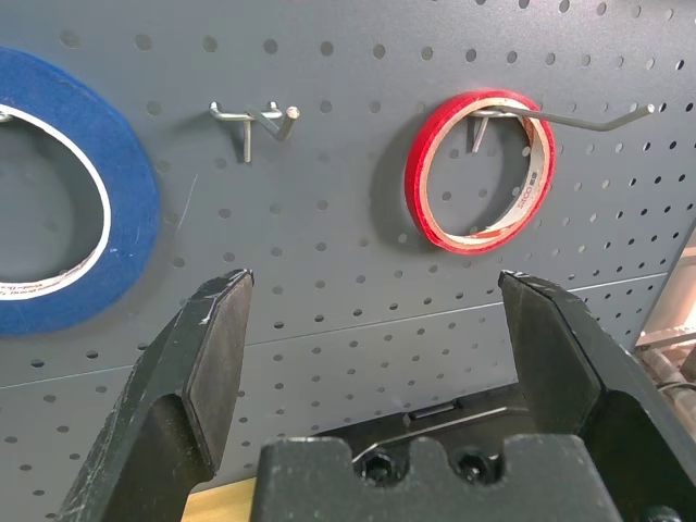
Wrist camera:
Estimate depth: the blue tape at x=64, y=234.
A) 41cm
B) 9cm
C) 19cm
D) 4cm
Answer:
C
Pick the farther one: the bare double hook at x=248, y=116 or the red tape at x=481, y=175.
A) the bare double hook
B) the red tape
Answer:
B
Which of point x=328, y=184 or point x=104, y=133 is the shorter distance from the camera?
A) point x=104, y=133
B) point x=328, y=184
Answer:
A
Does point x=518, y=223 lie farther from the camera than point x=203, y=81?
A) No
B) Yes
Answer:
B
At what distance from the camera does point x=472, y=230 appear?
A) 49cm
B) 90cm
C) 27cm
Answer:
C
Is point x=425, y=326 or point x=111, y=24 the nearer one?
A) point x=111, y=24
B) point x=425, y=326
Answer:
A
